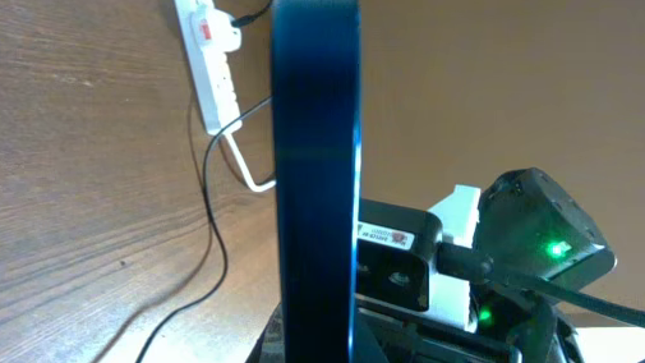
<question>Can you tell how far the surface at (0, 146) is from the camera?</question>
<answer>29.1 centimetres.</answer>
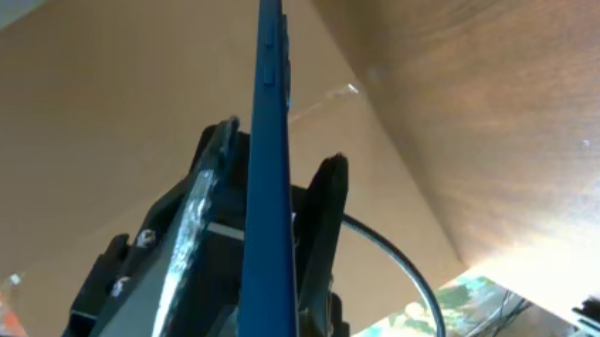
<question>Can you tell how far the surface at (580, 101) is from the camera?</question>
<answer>35.2 centimetres.</answer>
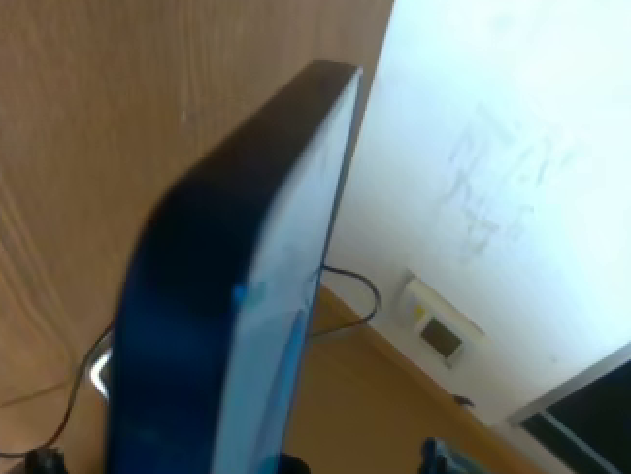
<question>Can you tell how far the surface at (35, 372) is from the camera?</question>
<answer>51.9 centimetres.</answer>
